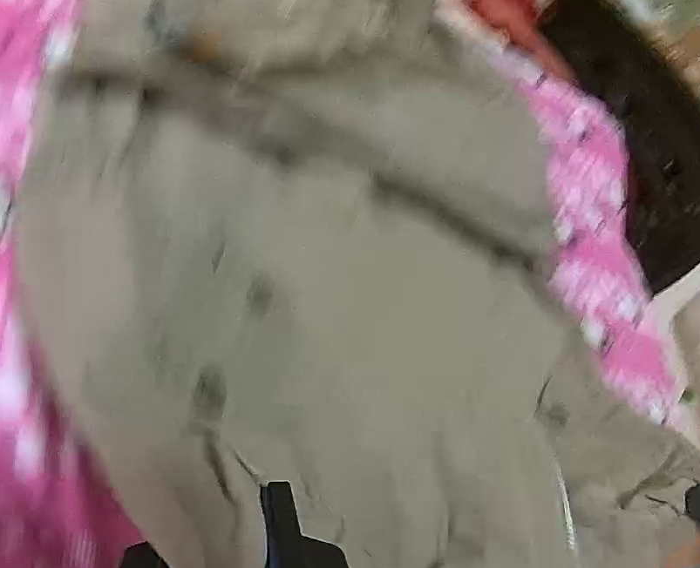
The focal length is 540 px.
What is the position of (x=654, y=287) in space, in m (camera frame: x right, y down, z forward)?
(0.616, -0.016, 0.955)

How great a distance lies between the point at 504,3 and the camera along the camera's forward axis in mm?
1045

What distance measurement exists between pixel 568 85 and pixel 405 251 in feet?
2.738

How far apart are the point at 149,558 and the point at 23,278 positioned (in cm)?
15.9

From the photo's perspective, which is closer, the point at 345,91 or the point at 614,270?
the point at 345,91

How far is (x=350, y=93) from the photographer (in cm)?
36.4

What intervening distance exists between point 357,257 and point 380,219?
4.7cm

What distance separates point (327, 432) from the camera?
234mm

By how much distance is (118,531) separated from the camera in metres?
0.170

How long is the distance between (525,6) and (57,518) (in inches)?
51.89

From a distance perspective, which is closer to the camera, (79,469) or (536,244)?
(79,469)

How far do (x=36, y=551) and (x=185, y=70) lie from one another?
0.263m

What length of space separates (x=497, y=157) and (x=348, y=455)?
319 millimetres

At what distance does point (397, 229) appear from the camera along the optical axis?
1.140 feet

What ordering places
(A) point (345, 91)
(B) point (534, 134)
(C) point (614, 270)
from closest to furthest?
(A) point (345, 91)
(B) point (534, 134)
(C) point (614, 270)

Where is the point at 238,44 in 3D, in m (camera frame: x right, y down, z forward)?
(-0.062, -0.150, 0.304)

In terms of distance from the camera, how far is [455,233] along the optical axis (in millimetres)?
398

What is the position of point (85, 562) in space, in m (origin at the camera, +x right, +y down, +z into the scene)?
(-0.092, 0.099, 0.155)

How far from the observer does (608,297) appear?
594 millimetres

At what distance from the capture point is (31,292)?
189mm

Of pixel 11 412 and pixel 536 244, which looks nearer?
pixel 11 412

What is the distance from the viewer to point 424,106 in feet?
1.376

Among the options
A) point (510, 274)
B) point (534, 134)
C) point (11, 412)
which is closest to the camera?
point (11, 412)
